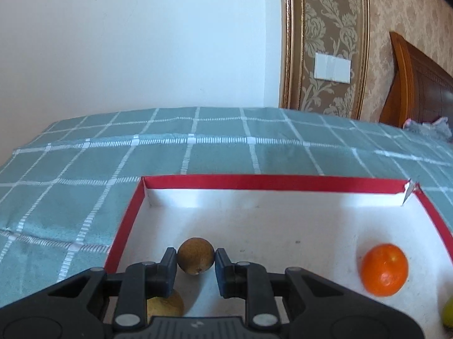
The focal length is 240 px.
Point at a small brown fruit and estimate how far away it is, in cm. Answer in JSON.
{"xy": [195, 254], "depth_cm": 14.6}
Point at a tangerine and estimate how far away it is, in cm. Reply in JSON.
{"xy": [385, 267], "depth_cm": 12.5}
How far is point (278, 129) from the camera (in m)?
0.389
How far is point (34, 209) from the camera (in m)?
0.239
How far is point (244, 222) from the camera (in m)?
0.210
